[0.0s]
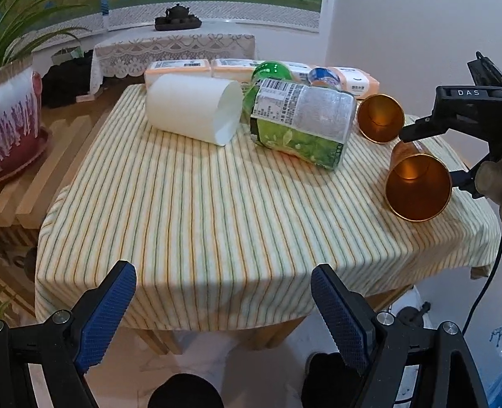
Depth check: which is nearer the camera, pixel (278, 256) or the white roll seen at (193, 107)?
Looks like pixel (278, 256).

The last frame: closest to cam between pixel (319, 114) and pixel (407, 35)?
That would be pixel (319, 114).

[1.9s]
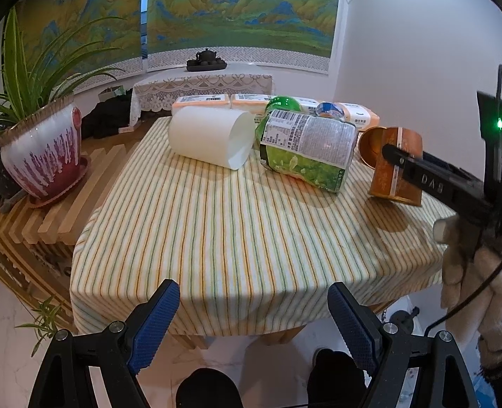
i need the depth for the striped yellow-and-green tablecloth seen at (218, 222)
0.203 m, roughly.

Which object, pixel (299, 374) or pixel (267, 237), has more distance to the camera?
The more distant is pixel (299, 374).

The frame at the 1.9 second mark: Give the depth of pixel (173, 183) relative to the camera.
It's about 0.247 m away.

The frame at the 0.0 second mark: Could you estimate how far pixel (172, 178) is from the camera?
Looks like 0.237 m.

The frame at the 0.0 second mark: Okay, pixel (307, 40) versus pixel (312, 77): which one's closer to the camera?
Should be pixel (312, 77).

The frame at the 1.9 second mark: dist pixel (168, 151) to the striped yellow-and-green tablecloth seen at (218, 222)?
~0.172 m

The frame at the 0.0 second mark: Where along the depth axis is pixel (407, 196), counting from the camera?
Approximately 0.238 m.

